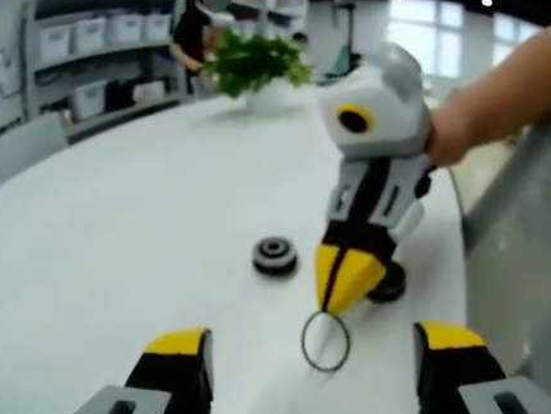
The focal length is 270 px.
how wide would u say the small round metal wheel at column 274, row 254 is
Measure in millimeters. About 40mm.
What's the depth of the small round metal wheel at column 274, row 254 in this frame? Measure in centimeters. Roughly 23.9cm.
